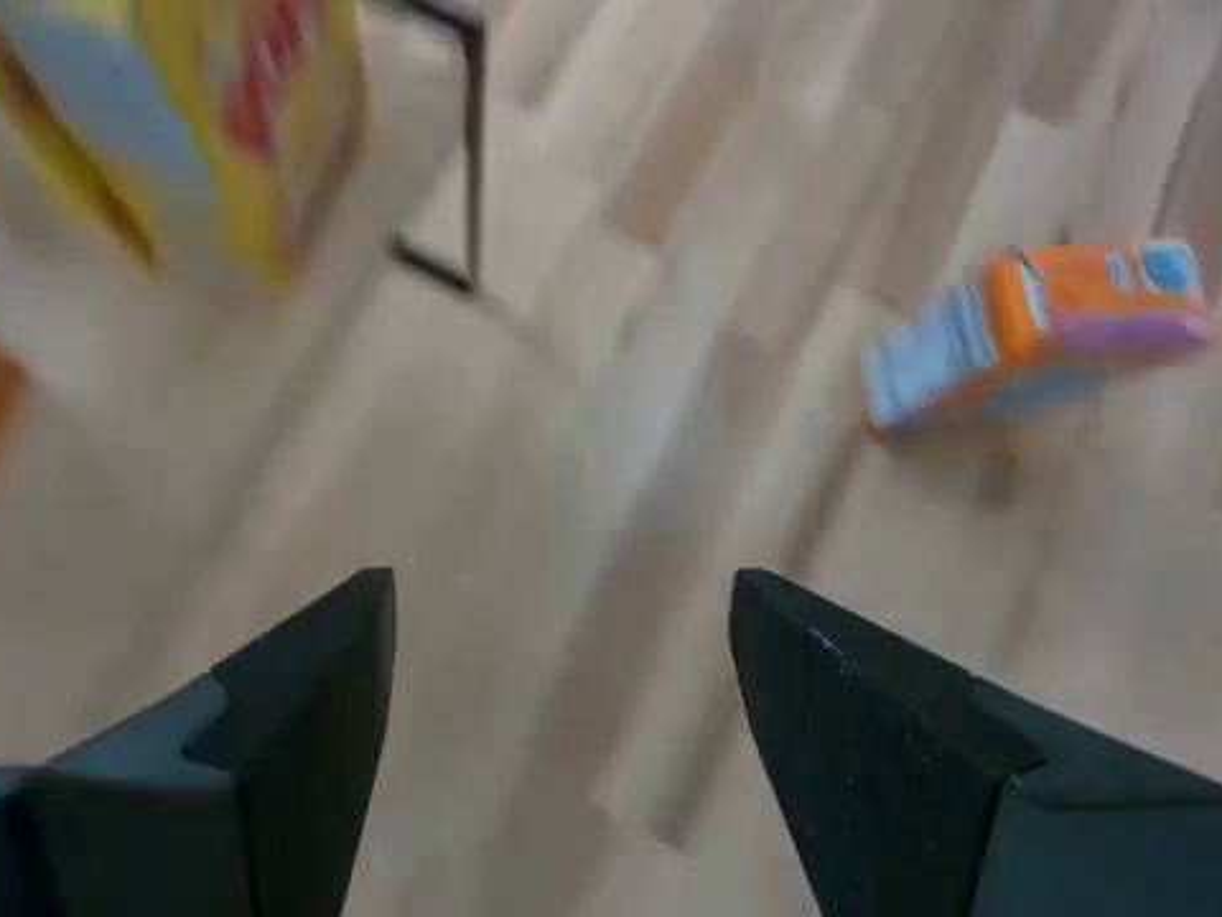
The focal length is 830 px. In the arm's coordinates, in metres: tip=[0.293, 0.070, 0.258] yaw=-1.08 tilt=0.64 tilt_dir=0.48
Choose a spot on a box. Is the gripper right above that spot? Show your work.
Box: pixel (1067, 314)
Where the gripper would land: (521, 684)
Gap right in the image ≈ 0.184 m
Gap up in the image ≈ 0.116 m
Image right, in the arm's axes = (cos(yaw), sin(yaw)) = (cos(-1.08), sin(-1.08)) = (0.471, -0.882)
Image up, in the arm's axes = (-sin(yaw), cos(yaw)) = (0.882, 0.471)
Move = gap right * image right + gap up * image up = 0.184 * (0.471, -0.882) + 0.116 * (0.882, 0.471) = (0.189, -0.108) m
New position = tip + move = (0.293, 0.070) + (0.189, -0.108) = (0.482, -0.038) m
Distance to move = sqrt(0.189^2 + (-0.108)^2) = 0.218 m
Lined up (within 0.02 m)? 0.218 >= 0.02, so no
